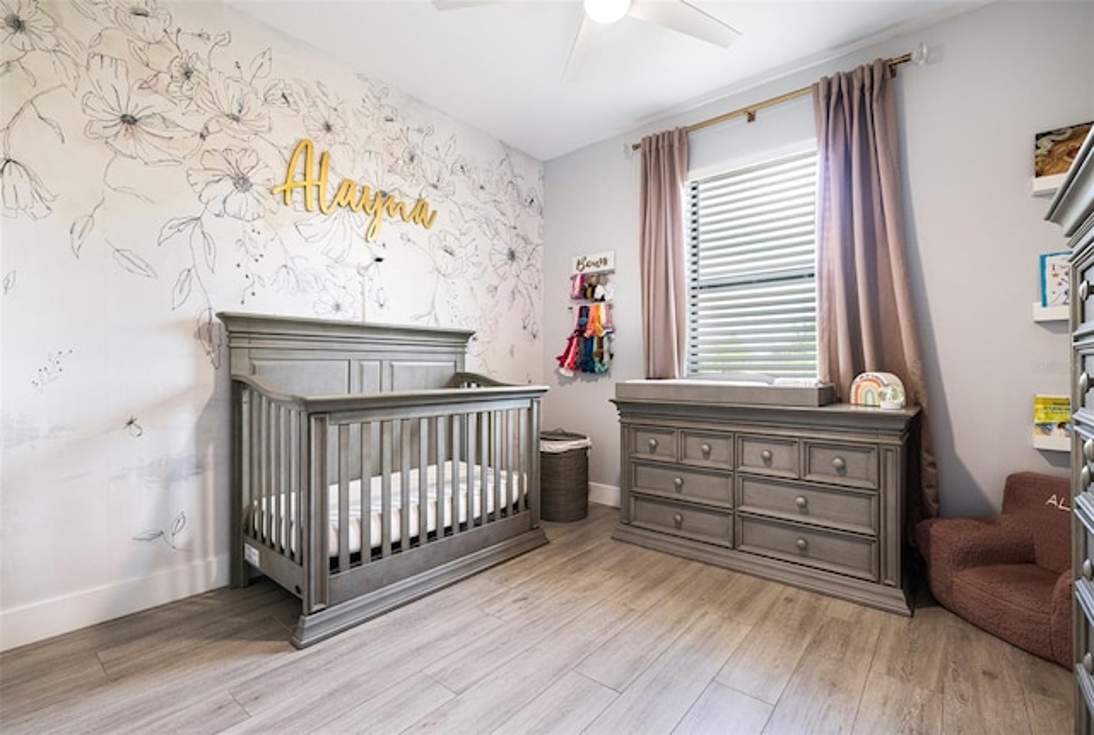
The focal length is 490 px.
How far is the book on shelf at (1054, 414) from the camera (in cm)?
193.6
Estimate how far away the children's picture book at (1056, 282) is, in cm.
191.8
